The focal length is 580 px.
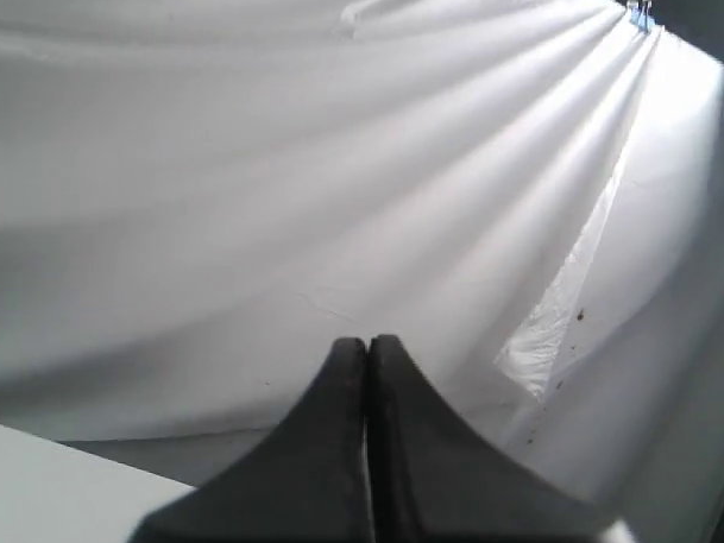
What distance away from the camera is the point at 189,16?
29.25 inches

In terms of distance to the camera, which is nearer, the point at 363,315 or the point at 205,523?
the point at 205,523

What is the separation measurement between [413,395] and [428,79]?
827mm

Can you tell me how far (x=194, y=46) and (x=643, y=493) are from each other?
3.618 ft

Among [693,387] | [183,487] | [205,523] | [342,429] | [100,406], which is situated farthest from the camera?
[693,387]

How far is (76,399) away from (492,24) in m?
0.815

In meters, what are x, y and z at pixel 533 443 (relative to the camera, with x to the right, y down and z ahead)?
(0.301, 0.302, 1.050)

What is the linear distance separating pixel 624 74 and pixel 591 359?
0.487 meters

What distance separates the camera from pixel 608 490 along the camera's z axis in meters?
1.112

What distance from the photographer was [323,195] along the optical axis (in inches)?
33.65

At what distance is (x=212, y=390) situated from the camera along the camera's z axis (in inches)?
35.10

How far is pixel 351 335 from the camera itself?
3.020 feet

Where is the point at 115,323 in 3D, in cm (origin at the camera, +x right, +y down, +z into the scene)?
(-34.4, 7.3, 82.9)

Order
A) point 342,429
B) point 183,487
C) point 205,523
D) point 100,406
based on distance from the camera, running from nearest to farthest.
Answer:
point 205,523 < point 342,429 < point 183,487 < point 100,406

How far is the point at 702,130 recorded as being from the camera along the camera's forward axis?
1016 millimetres

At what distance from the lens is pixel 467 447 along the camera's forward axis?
0.076 meters

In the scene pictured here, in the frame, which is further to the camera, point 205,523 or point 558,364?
point 558,364

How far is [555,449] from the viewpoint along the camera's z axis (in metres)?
1.065

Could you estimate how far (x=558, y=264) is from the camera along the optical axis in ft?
3.230

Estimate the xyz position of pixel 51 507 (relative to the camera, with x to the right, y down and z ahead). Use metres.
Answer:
(-0.275, 0.210, 0.535)

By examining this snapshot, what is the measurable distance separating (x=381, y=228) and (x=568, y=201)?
32.6 centimetres

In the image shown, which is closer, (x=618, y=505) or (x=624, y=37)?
(x=624, y=37)

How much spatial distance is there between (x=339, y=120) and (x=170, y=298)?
13.79 inches
